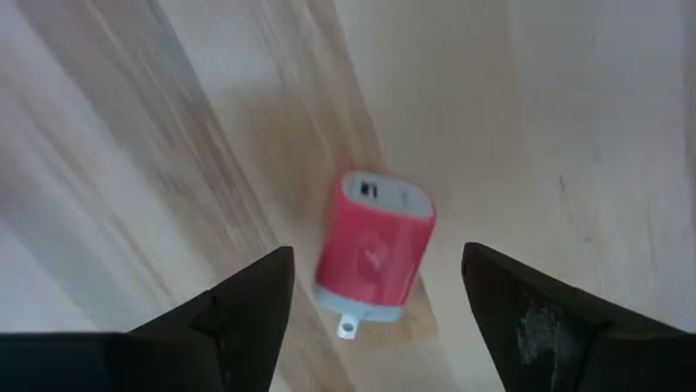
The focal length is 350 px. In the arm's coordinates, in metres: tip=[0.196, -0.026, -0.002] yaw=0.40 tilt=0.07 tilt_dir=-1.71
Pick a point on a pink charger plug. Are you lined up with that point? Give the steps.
Pink charger plug: pixel (383, 223)
Going straight down, the gripper lands at: (383, 260)
Offset right in the picture ≈ 0.000 m
Offset up in the picture ≈ 0.017 m
Picture right, in the arm's axes = (cos(yaw), sin(yaw)) = (cos(0.40), sin(0.40)) = (0.921, 0.389)
Picture up, in the arm's axes = (-sin(yaw), cos(yaw)) = (-0.389, 0.921)
Move = offset right × picture right + offset up × picture up = 0.000 × (0.921, 0.389) + 0.017 × (-0.389, 0.921) = (-0.007, 0.016) m
New position = tip + move = (0.196, -0.026) + (-0.007, 0.016) = (0.189, -0.010) m
Distance to move = √((-0.007)² + 0.016²) = 0.017 m
Lined up (within 0.02 m)? 0.017 < 0.02, so yes
